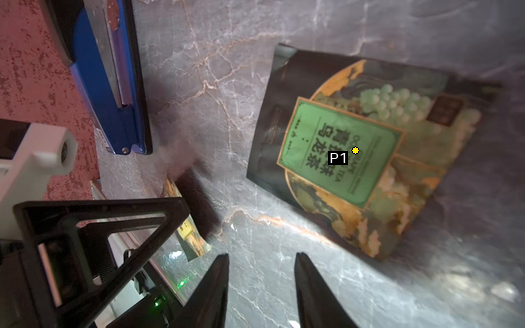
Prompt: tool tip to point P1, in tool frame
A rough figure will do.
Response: right 2 inches, up 2 inches, forward 1 inch

